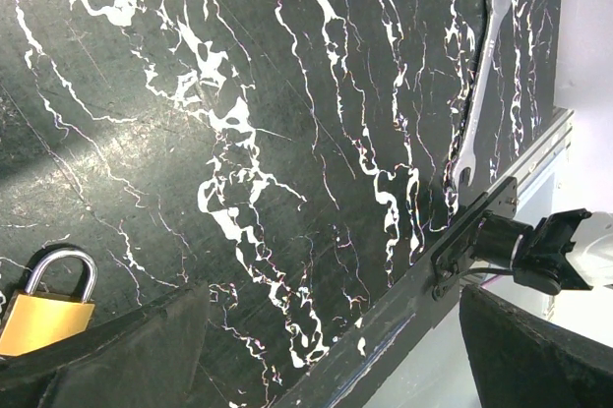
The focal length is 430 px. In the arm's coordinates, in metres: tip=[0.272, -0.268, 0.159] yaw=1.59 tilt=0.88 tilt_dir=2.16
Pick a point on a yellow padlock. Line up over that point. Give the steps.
Yellow padlock: at (46, 319)
Where the gripper would land: (150, 193)
Error right in the picture ~ -0.068 m
Error up in the picture ~ -0.047 m
Picture right, in the arm's axes = (cos(yaw), sin(yaw)) = (cos(1.59), sin(1.59)) = (-0.019, 1.000)
Picture up, in the arm's axes = (-sin(yaw), cos(yaw)) = (-1.000, -0.019)
Move = error right * picture right + error up * picture up = -0.068 * (-0.019, 1.000) + (-0.047) * (-1.000, -0.019) = (0.048, -0.067) m
Target = tip + move = (0.272, -0.268) + (0.048, -0.067) = (0.320, -0.335) m
Length of the move = sqrt(0.048**2 + (-0.067)**2) = 0.082 m
Lined up to begin with (within 0.02 m)? 0.082 >= 0.02, so no
